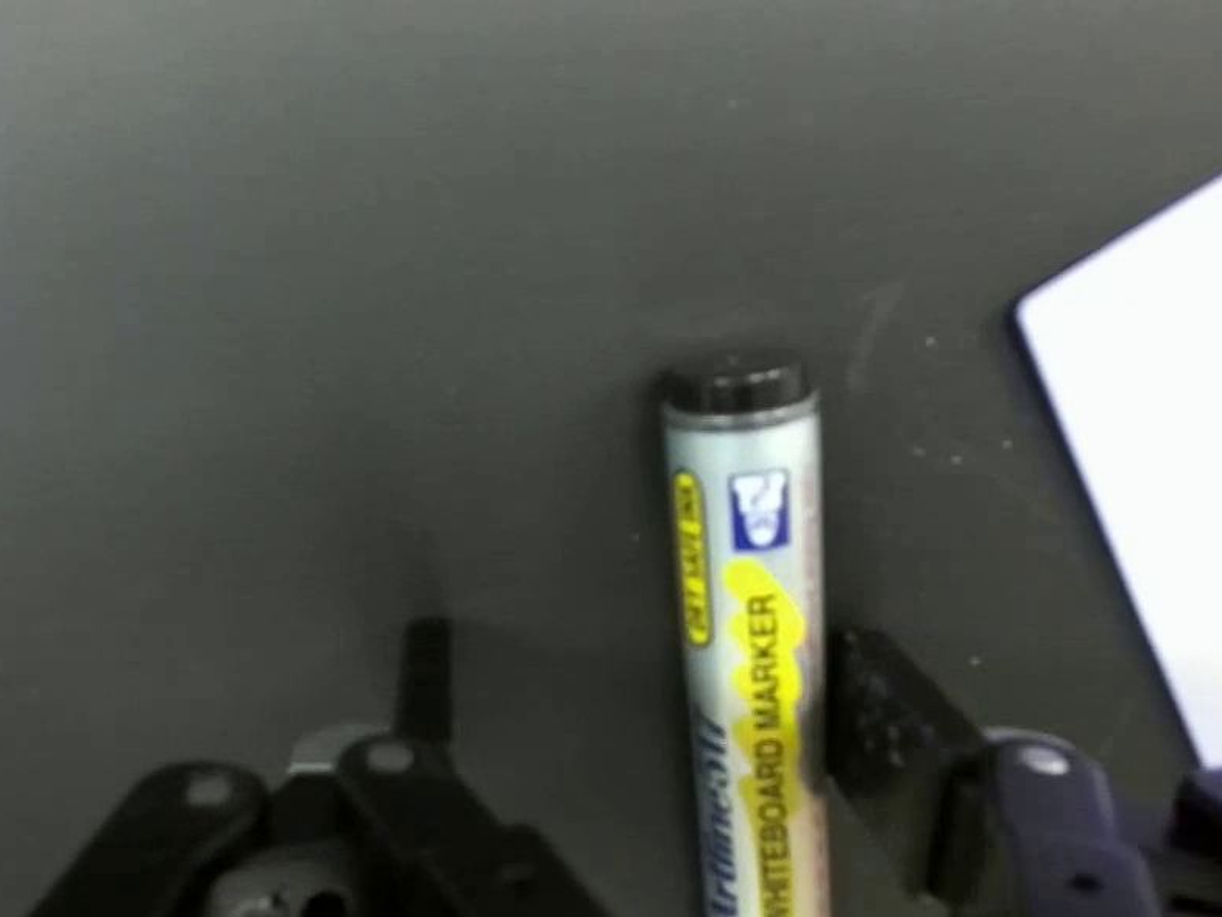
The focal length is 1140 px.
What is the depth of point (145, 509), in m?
0.158
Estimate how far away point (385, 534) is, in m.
0.161
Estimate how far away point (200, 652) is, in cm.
16.6
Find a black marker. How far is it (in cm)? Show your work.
Position in the image: (759, 669)
Edge pixels: (682, 659), (821, 651)
Span in pixels = sqrt((821 - 682)**2 + (659 - 651)**2) = 139 px
True span ~ 1.8 cm
Depth = focal length * true span / span in pixels = 1140 * 1.8 / 139 = 14.8 cm
